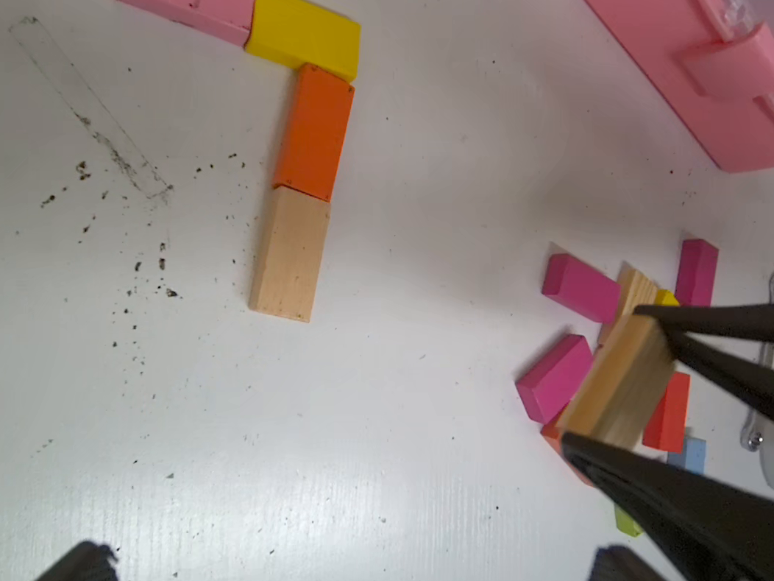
width across the orange block near (x=316, y=133) = 29 millimetres
the yellow block near (x=301, y=35) width estimate = 33 millimetres
the wood block near (x=296, y=222) actual length = 58 millimetres
